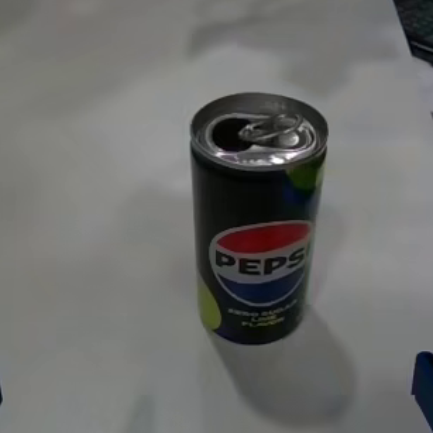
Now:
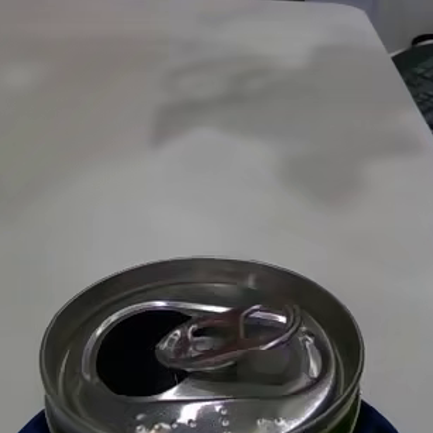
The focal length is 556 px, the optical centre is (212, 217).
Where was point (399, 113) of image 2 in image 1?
[385, 29]
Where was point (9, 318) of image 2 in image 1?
[101, 163]
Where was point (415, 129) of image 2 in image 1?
[395, 41]
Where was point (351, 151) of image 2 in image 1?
[342, 58]
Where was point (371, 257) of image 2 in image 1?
[344, 127]
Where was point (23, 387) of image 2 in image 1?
[116, 197]
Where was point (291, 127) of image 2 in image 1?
[296, 41]
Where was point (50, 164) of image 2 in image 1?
[114, 71]
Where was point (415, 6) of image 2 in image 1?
out of view
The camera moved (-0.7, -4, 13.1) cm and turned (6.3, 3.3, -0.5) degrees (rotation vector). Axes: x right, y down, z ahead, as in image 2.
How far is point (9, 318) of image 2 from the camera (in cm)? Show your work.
Same point in image 1: (101, 163)
Lens distortion: small
Corrected for the turn = (101, 163) rotated by (-6.3, -3.3, 0.5) degrees = (68, 223)
Shift in y = 223 − 318 = -95 px
Pixels from centre = 223 − 217 = 6 px
Depth = (focal length × move down − pixels from centre × move ahead) ÷ shift = (556 × (-4) − 6 × 13.1) ÷ (-95) = (-2224 − 78.6) ÷ (-95) = -2302.6 ÷ (-95) = 24.2 cm
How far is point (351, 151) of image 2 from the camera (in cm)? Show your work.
Same point in image 1: (342, 58)
Lens distortion: small
Corrected for the turn = (342, 58) rotated by (-6.3, -3.3, 0.5) degrees = (307, 125)
Shift in x = 307 − 351 = -44 px
Pixels from centre = 307 − 212 = 95 px
Depth = (focal length × move right − pixels from centre × move ahead) ÷ shift = (556 × (-0.7) − 95 × 13.1) ÷ (-44) = (-389.2 − 1244.5) ÷ (-44) = -1633.7 ÷ (-44) = 37.1 cm
